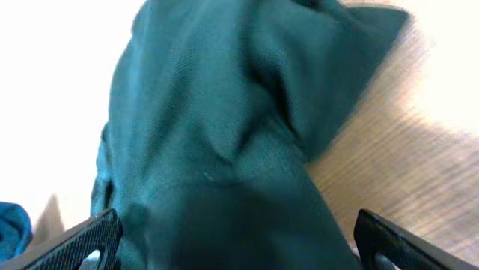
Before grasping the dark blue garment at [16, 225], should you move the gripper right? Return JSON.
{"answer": false}
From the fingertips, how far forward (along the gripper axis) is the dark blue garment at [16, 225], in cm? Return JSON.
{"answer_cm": 15.1}
